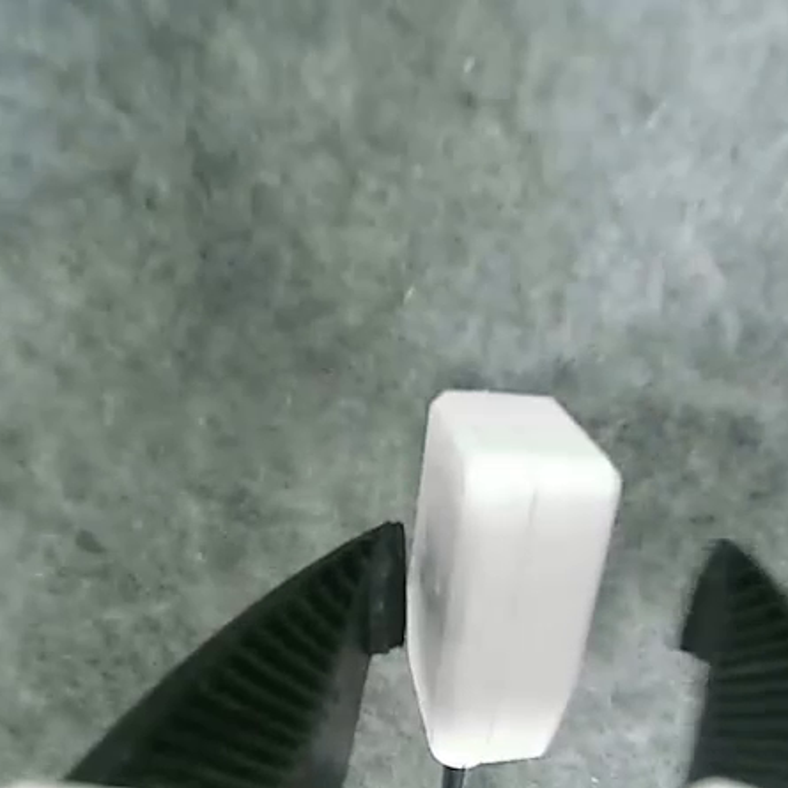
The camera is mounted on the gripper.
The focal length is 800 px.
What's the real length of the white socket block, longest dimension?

approx. 0.06 m

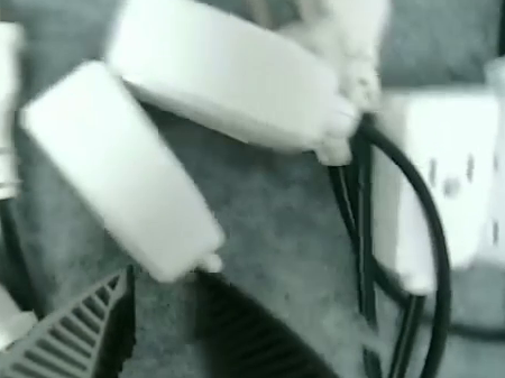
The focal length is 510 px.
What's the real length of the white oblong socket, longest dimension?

approx. 0.05 m

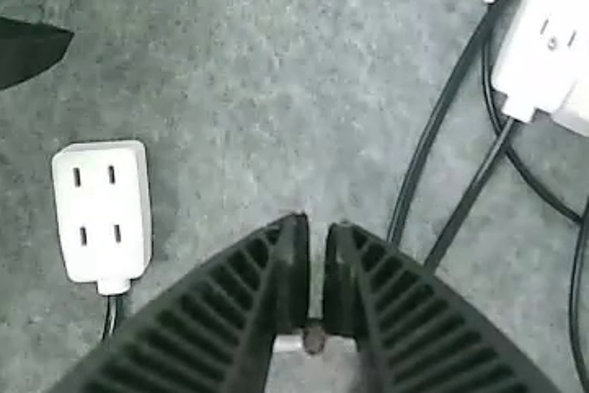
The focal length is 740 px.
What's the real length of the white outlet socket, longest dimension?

approx. 0.06 m

